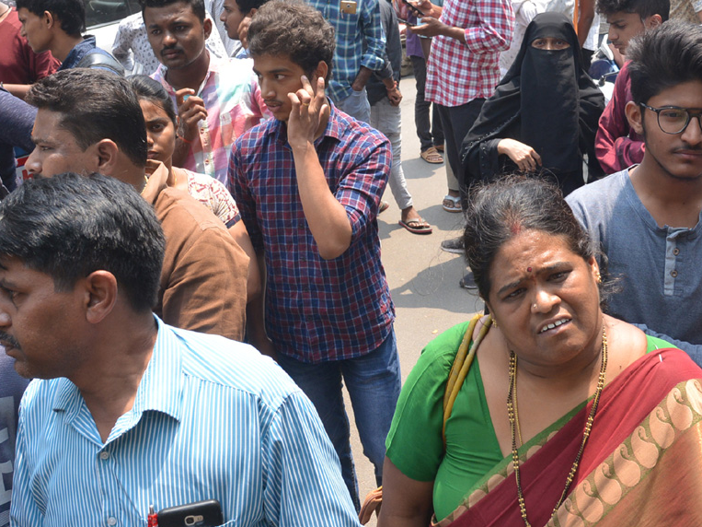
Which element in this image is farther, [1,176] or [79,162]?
[1,176]

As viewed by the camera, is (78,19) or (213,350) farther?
(78,19)

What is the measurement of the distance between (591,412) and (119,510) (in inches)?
33.6

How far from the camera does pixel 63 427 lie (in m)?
1.59

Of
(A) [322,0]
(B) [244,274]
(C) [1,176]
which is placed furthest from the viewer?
(A) [322,0]

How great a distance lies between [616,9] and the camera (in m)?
4.03

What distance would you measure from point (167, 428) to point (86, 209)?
1.30 ft

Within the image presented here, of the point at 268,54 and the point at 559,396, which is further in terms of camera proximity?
the point at 268,54

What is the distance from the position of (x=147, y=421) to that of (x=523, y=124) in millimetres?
2379

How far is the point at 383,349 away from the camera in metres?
2.96

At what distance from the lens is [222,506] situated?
58.0 inches

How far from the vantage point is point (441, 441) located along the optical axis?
1.81 meters

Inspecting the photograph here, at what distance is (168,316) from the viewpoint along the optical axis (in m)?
2.19

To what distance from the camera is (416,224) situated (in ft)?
20.3

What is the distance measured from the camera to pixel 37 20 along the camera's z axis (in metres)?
4.47

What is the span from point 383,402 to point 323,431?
139cm

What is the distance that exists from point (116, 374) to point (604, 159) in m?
2.14

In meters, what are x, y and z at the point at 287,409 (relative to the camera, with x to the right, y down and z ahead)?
(-0.11, 0.24, 1.53)

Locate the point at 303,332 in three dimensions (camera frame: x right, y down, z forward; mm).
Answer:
(-149, 215, 2879)

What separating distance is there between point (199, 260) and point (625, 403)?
1.07 m

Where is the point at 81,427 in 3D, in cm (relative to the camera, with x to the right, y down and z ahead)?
(-45, 27, 155)

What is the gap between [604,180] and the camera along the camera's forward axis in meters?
2.33

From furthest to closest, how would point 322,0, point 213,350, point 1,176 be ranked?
point 322,0
point 1,176
point 213,350
